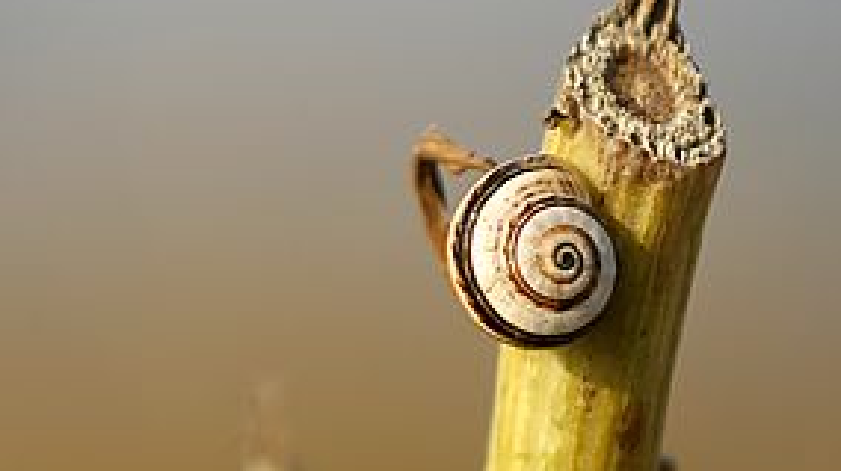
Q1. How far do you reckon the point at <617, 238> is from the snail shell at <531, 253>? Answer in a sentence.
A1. I'd say 0.008 m.

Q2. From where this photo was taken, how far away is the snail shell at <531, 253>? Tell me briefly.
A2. Around 0.182 m.

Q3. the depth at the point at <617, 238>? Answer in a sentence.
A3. I'd estimate 0.187 m.

